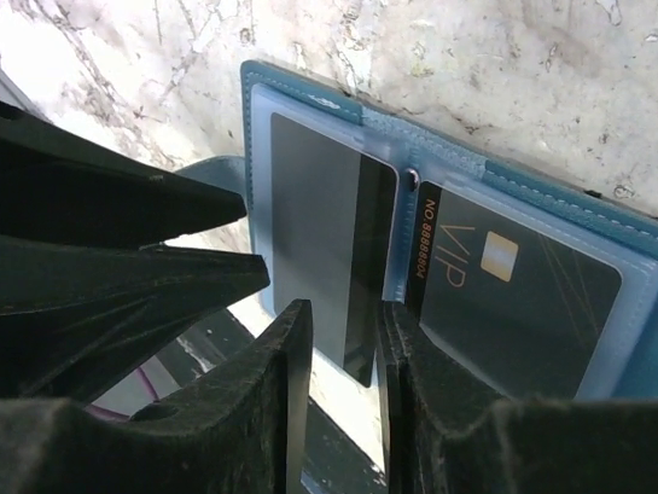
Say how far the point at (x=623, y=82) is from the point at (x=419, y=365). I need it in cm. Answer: 6.7cm
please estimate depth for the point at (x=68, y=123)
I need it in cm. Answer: 37.8cm
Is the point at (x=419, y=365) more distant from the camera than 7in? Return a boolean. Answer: False
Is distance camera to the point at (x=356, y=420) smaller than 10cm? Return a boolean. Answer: False
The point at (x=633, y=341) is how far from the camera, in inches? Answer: 4.1in
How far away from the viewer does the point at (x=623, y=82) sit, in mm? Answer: 97mm
